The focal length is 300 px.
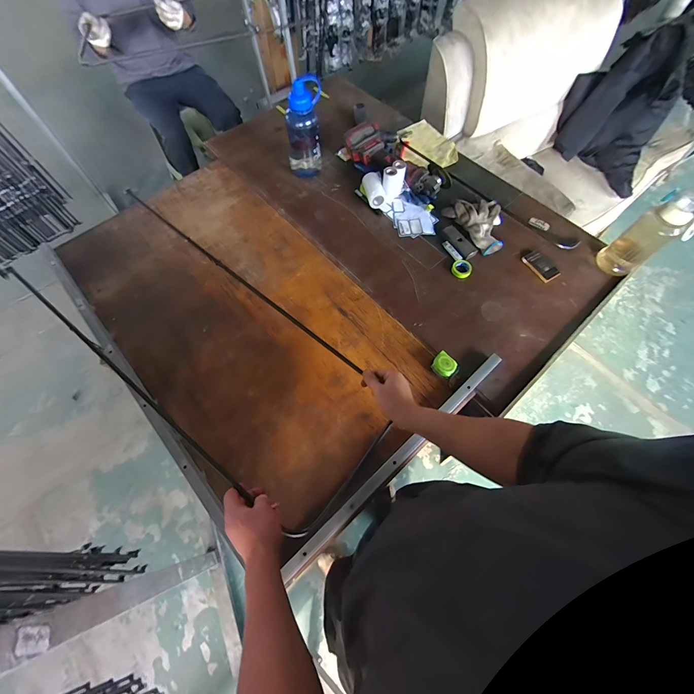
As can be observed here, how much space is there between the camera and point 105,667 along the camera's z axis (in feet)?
3.722

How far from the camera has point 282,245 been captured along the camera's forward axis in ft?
3.185

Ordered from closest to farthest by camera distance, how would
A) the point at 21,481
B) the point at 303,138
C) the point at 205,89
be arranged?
the point at 303,138 < the point at 21,481 < the point at 205,89

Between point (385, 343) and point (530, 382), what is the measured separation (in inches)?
15.23

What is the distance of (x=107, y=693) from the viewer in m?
0.843

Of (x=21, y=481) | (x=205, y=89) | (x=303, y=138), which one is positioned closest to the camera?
(x=303, y=138)

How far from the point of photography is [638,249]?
836mm

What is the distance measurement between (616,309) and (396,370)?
158.5 cm

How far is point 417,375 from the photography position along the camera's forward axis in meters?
0.785

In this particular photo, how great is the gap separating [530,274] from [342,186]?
0.685 meters

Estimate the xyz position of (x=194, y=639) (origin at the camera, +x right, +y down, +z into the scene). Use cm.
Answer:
(-58.4, 111.6, 116.2)

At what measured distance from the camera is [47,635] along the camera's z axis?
0.465 metres

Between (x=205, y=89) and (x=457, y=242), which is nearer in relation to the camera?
(x=457, y=242)

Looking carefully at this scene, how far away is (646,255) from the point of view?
2.772 feet

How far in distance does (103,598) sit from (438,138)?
1662 millimetres

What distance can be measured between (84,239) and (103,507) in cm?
113.1

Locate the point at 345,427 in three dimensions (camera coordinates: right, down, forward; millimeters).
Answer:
(-4, 195, 737)

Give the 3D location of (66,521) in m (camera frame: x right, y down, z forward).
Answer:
(-1.236, 0.768, 1.342)

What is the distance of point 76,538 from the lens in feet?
4.250

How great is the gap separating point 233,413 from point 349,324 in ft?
1.250

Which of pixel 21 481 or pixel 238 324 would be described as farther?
pixel 21 481

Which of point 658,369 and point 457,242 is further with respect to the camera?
point 658,369

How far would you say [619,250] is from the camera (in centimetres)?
86.2
